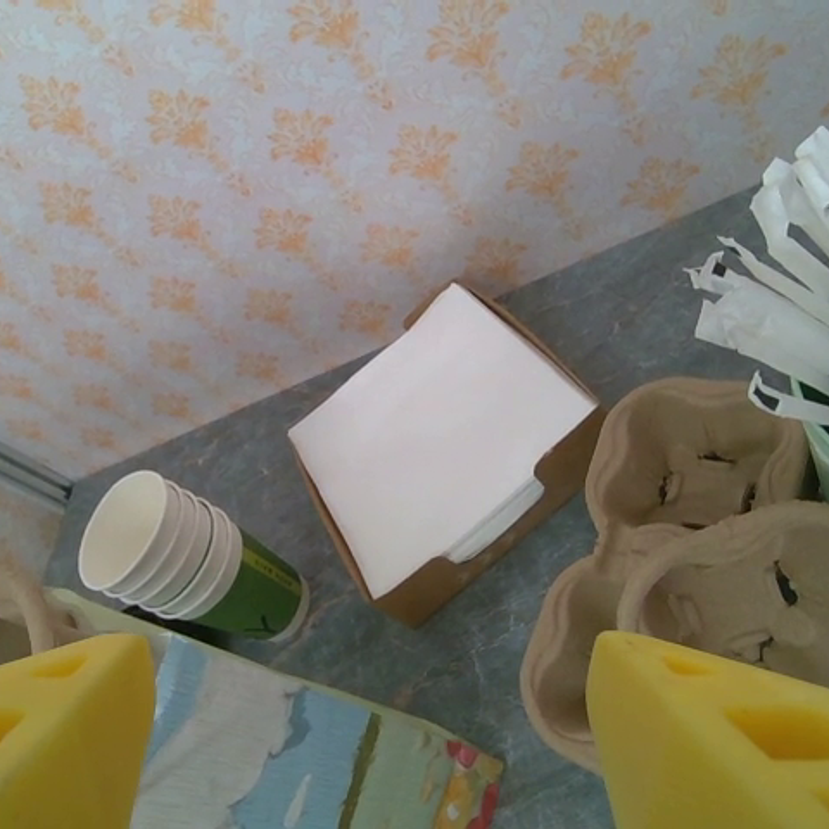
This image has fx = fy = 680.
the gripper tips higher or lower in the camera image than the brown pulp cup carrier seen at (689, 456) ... lower
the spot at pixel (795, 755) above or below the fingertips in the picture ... below
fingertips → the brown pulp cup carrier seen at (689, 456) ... 36.0 cm
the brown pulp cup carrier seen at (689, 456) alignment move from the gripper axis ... right by 19.1 cm and down by 12.8 cm
